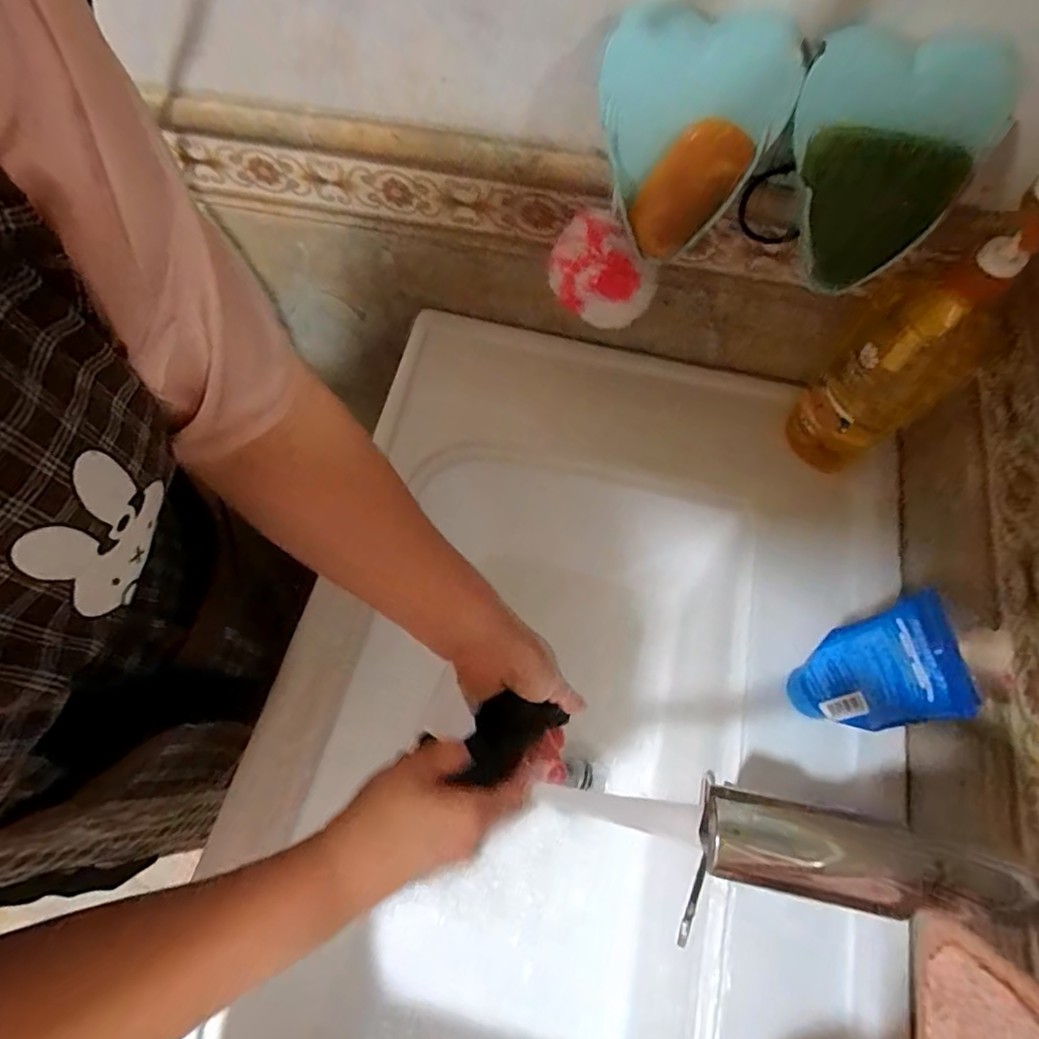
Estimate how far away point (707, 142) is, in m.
0.289
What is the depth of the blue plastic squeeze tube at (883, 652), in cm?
35.6
